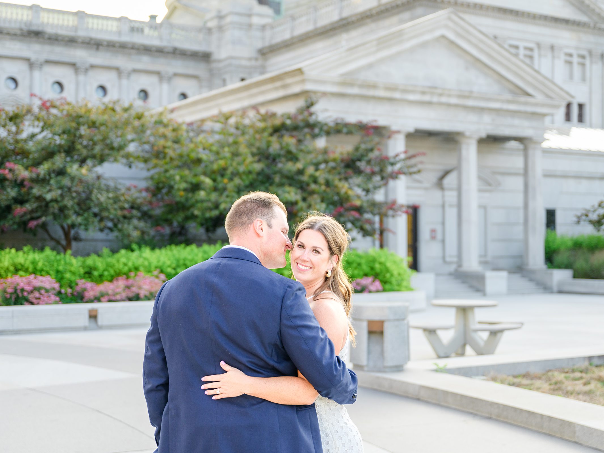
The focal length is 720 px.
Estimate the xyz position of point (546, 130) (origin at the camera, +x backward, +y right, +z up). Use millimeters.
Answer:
(-34345, 11592, 4564)

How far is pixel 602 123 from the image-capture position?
5541 centimetres

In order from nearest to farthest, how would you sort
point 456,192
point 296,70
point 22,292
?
1. point 22,292
2. point 296,70
3. point 456,192

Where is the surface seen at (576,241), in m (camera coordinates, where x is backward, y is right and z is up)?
(-26.90, 10.20, -0.55)

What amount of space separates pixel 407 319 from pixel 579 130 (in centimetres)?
3144

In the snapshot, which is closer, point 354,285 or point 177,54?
point 354,285

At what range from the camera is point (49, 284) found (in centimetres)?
1395

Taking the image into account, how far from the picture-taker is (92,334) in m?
13.1

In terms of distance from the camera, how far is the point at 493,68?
79.1 feet

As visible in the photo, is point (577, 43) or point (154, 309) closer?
point (154, 309)

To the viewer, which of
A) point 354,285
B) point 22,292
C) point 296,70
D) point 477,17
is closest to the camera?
point 22,292

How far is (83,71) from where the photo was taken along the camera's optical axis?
160 feet

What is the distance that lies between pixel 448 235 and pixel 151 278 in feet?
48.4

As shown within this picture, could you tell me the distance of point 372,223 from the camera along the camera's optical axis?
1948cm

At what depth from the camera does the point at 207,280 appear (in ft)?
9.92

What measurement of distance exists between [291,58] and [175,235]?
3299 centimetres

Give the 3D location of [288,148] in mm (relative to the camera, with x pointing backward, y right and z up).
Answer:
(-18485, -347, 1998)

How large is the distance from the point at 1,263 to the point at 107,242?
523cm

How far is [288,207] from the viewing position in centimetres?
1811

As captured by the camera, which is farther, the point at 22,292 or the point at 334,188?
the point at 334,188

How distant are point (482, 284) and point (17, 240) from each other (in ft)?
46.1

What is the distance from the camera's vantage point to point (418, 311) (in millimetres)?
18008

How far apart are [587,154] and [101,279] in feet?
74.1
